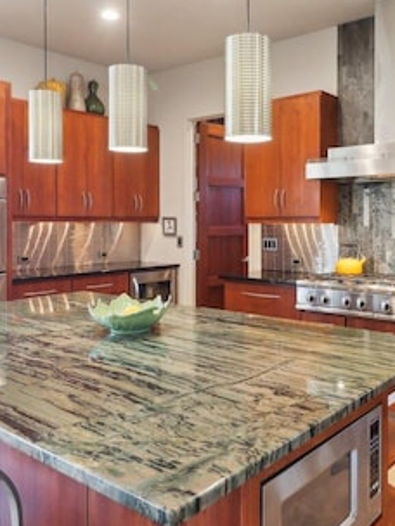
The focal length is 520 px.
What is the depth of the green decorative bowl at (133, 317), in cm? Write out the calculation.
Endpoints: (88, 307), (168, 307)
Real size ~ 31.6 cm
Apparent size = 168 - 88 = 80 px
Distance = focal length * real size / apparent size = 520 * 31.6 / 80 = 205.4 cm
